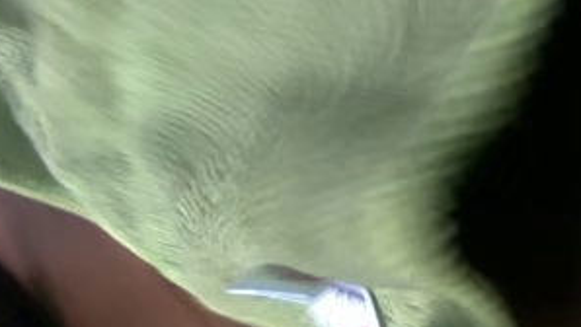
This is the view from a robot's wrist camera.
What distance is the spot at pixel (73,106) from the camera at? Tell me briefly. The estimated depth of the spot at pixel (73,106) from the camera is 0.211 metres.
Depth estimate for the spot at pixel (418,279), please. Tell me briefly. The spot at pixel (418,279) is at a depth of 0.101 metres.
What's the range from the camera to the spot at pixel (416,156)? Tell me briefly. The z-distance from the camera to the spot at pixel (416,156) is 0.097 metres.
